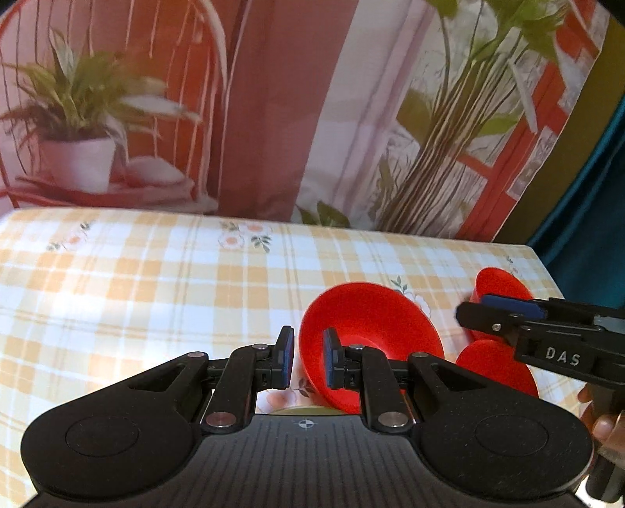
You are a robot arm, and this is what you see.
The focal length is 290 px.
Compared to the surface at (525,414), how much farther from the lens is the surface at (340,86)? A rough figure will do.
25 cm
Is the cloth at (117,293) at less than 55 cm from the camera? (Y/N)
Y
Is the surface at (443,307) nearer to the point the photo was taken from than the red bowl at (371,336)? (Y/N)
N
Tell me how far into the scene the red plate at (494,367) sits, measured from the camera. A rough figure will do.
23 cm
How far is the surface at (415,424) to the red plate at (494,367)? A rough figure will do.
25 cm
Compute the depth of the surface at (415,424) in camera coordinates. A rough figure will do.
6 cm
